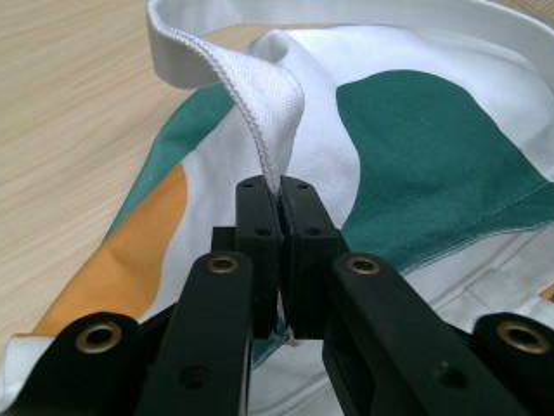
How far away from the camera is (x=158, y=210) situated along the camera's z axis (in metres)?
0.220

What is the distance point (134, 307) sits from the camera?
0.210 metres

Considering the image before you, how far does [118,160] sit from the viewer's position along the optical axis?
0.273 metres

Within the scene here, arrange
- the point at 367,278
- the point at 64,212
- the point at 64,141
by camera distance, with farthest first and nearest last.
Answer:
the point at 64,141 > the point at 64,212 > the point at 367,278

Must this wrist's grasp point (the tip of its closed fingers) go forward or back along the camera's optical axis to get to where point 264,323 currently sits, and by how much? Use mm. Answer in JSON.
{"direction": "back", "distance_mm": 30}

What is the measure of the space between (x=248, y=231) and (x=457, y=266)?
19.5cm

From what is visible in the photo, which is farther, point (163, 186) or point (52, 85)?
point (52, 85)

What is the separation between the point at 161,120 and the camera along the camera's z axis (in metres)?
0.292

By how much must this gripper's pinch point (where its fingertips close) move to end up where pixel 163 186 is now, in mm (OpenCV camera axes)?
(-71, -15, 115)

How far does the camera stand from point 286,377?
200mm

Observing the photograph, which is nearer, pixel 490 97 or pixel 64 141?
pixel 490 97

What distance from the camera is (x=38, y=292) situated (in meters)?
0.225

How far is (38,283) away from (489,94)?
0.993 ft

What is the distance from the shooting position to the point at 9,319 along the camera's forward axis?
0.710 feet

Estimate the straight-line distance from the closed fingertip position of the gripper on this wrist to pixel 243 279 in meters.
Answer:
0.044

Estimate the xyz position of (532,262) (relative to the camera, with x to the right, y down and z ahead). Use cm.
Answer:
(15.9, 3.4, 24.6)

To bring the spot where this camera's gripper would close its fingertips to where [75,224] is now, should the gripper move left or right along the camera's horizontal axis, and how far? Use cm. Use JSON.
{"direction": "left", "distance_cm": 14.0}

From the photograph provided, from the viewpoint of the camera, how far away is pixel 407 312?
0.209 ft

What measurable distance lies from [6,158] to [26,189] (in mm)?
35

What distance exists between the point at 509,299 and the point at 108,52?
0.355m

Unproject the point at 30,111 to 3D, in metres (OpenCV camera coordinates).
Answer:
(-0.199, -0.078, 0.286)

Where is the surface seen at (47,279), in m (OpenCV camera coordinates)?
(-0.147, 0.046, 0.229)

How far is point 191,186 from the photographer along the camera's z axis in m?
0.227

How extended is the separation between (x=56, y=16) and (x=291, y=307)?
0.386 metres

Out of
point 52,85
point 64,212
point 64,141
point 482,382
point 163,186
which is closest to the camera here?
point 482,382

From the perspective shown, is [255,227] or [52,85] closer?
[255,227]

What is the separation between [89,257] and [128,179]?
0.063 meters
